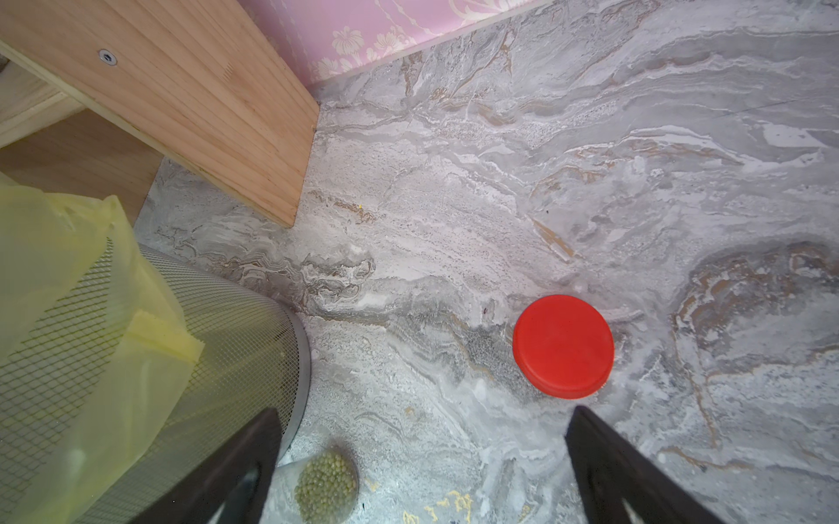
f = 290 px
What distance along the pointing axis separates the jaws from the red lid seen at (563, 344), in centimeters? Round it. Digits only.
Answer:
10
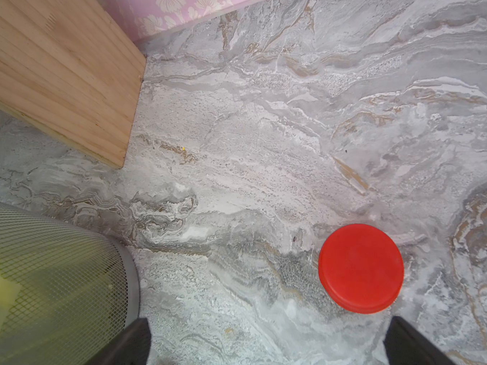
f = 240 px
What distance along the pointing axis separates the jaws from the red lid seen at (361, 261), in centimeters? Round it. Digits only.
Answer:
9
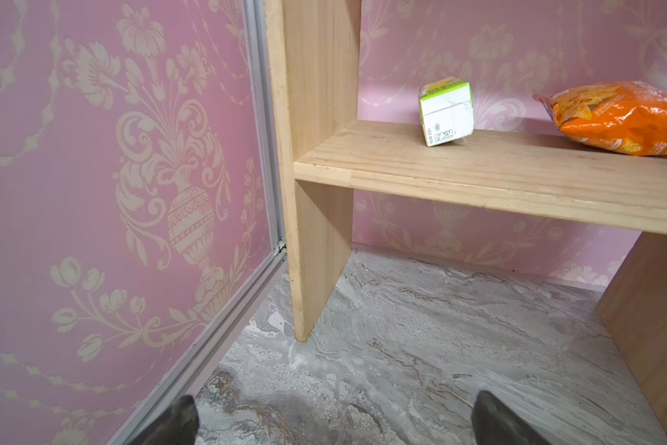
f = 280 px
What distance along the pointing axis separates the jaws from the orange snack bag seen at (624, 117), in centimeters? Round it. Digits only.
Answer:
20
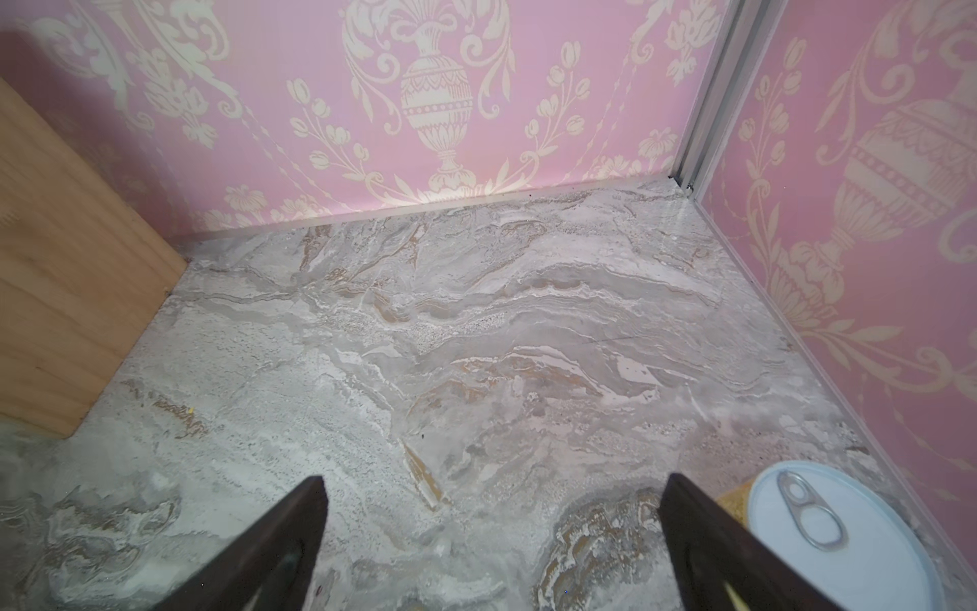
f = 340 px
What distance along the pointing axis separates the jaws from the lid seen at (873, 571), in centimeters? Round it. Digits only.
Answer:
3
